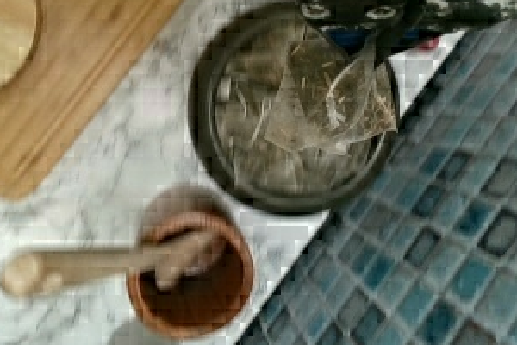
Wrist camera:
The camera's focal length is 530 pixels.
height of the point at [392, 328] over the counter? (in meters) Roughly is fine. 0.19
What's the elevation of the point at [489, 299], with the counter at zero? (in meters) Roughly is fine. 0.25
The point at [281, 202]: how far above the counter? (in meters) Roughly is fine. 0.14
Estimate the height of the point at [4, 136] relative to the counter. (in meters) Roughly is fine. 0.02
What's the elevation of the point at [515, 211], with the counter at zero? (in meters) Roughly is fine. 0.22
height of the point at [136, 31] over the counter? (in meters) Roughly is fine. 0.02
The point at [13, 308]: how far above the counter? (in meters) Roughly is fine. 0.00
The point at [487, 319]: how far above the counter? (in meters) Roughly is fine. 0.26
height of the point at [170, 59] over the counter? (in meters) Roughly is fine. 0.00
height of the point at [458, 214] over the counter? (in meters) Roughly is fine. 0.17
